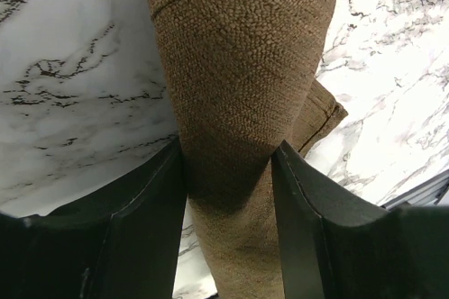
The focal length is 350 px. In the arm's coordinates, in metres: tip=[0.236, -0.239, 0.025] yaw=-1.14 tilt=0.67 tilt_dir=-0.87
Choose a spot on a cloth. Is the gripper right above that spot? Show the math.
Cloth: at (243, 5)
Where the gripper would land: (229, 144)
Error right in the picture ≈ -0.010 m, ignoring height (the point only appears right of the landing spot because of the viewpoint)
Error up in the picture ≈ 0.075 m
Picture right, in the arm's axes = (cos(yaw), sin(yaw)) = (cos(-1.14), sin(-1.14)) = (0.418, -0.909)
Picture up, in the arm's axes = (-sin(yaw), cos(yaw)) = (0.909, 0.418)
Move = error right × picture right + error up × picture up = -0.010 × (0.418, -0.909) + 0.075 × (0.909, 0.418) = (0.064, 0.040) m
New position = tip + move = (0.236, -0.239) + (0.064, 0.040) = (0.300, -0.199) m
Length of the move = √(0.064² + 0.040²) = 0.075 m
Lined up (within 0.02 m)? 0.075 ≥ 0.02, so no
